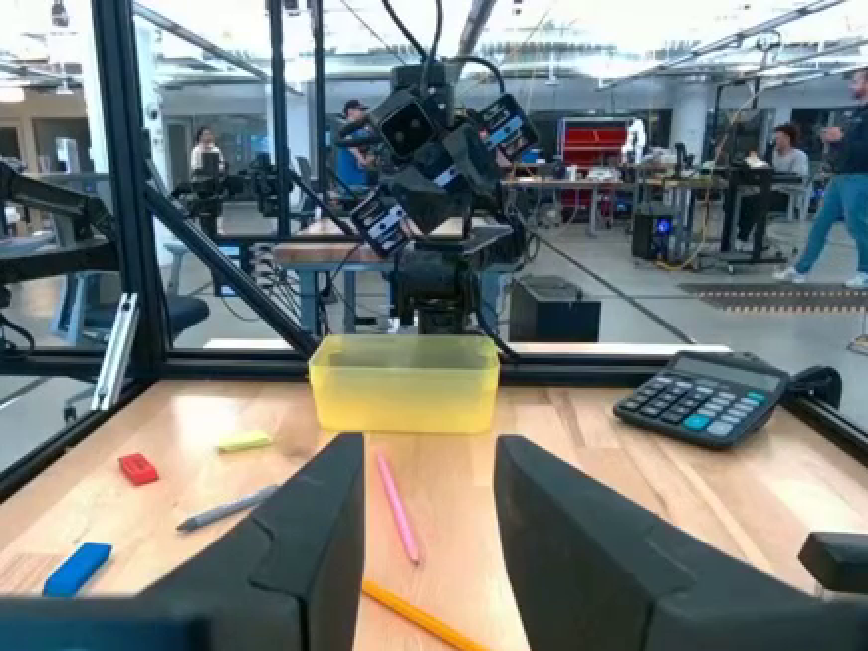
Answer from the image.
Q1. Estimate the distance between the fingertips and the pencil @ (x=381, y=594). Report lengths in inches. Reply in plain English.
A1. Estimated at 11.8 inches.

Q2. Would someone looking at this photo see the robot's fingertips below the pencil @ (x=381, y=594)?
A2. No.

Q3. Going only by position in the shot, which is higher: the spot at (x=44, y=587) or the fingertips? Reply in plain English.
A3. In the shot, the fingertips appear higher than the spot at (x=44, y=587).

